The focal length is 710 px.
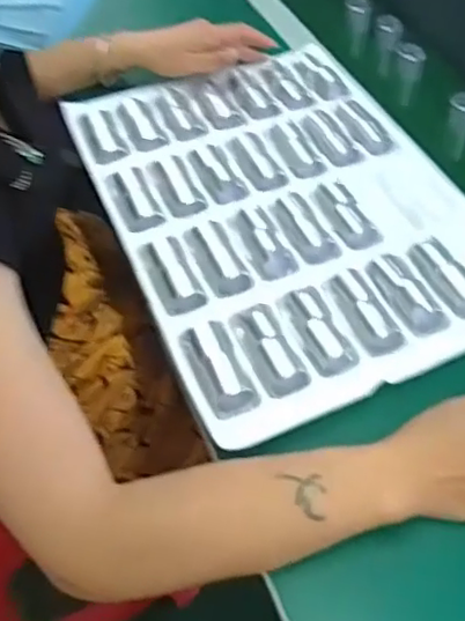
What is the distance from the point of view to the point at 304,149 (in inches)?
28.24

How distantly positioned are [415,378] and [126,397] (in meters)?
0.31

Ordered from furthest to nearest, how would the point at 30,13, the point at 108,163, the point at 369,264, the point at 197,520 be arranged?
the point at 108,163 → the point at 369,264 → the point at 197,520 → the point at 30,13

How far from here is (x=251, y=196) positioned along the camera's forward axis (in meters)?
0.68

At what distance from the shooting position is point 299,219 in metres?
0.65

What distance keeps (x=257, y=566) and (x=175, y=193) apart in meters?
0.35

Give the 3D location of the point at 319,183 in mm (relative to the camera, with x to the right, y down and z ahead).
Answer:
(85, -125, 684)

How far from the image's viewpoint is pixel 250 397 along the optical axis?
55.9 centimetres

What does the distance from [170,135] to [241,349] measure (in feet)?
0.90

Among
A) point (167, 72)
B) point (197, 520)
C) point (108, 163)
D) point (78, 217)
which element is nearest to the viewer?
point (197, 520)

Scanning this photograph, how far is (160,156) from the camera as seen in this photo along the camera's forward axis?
2.338 ft

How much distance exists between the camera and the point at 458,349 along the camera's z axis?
0.57 meters

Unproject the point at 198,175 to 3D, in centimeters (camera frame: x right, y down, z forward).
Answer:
(-3.4, -13.3, 69.3)

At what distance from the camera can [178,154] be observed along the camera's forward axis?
714mm

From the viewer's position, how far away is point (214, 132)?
2.419 feet

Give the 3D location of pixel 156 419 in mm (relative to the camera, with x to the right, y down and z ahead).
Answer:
(-80, 115, 788)

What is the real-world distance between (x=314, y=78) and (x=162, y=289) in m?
0.34

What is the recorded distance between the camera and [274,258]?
62.6 centimetres

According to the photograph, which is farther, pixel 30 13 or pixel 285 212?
pixel 285 212

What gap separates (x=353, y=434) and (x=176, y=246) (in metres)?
0.23

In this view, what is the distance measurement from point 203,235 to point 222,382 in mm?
159

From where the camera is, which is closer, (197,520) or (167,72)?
(197,520)

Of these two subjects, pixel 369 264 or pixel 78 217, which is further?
pixel 78 217
